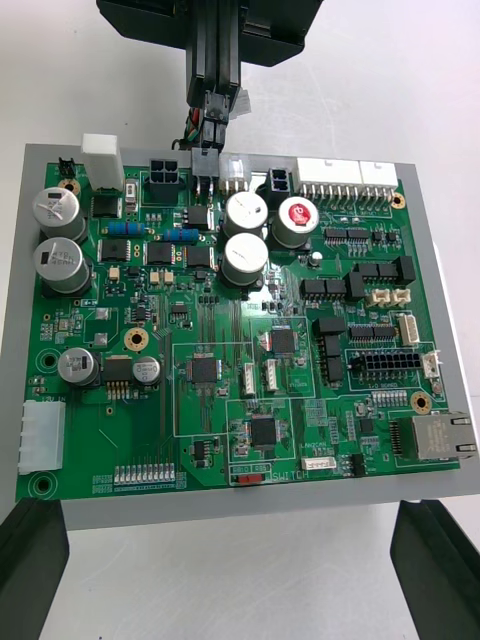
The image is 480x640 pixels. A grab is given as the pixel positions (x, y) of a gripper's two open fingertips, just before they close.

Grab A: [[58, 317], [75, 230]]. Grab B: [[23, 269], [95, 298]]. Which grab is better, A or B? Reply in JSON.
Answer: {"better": "B", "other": "blocked"}

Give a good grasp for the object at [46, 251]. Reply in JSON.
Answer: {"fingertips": [[18, 278], [113, 275]]}

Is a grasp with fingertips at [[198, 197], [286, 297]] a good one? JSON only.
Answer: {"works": true}

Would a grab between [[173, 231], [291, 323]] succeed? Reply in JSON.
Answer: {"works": true}

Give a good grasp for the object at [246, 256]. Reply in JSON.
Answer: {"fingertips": [[235, 327], [246, 173]]}

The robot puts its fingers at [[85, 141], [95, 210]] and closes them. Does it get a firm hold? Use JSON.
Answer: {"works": true}

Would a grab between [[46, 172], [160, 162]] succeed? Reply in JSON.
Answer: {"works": true}

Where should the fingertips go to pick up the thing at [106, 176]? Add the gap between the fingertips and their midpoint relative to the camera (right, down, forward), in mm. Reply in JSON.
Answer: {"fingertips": [[54, 177], [154, 167]], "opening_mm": 42, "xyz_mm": [-56, -64, 169]}

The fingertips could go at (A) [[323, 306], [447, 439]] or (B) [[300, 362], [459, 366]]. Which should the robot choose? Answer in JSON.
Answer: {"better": "B", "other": "blocked"}

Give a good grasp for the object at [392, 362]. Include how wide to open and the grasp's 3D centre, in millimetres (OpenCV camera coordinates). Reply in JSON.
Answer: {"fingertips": [[336, 382], [426, 349]], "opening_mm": 45, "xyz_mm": [63, 19, 166]}

